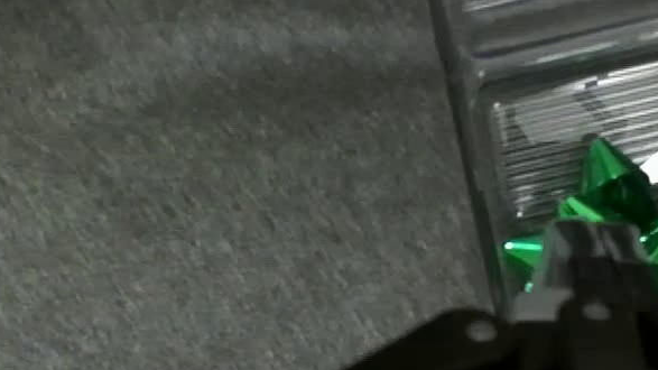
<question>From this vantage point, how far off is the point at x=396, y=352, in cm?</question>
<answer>11.4 centimetres</answer>
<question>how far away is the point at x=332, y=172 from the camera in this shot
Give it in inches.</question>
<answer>9.2 inches</answer>
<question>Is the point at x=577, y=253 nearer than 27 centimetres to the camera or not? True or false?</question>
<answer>True</answer>
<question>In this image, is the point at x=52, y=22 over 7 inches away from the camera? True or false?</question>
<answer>True</answer>
